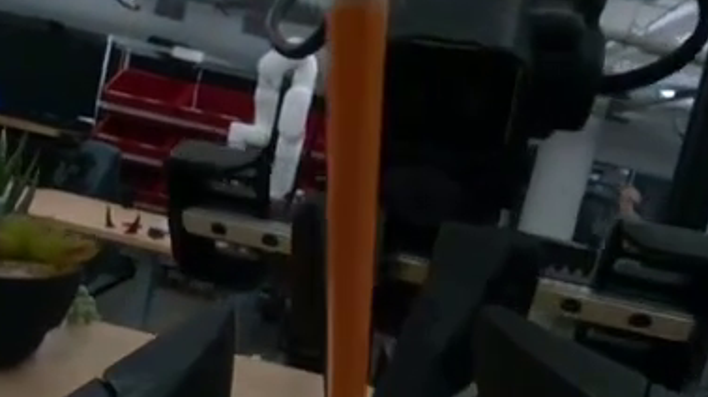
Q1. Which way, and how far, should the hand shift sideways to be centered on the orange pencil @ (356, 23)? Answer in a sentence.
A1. Laterally, the orange pencil lies away from the gripper tips by 0.3 cm to the left.

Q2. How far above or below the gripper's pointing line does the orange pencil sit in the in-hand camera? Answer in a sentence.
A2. The vertical component of the orange pencil's offset from the gripper axis, in the wrist image, is 5.4 cm up.

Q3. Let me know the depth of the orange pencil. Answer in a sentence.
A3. The orange pencil lies at roughly 9.6 cm from the camera.

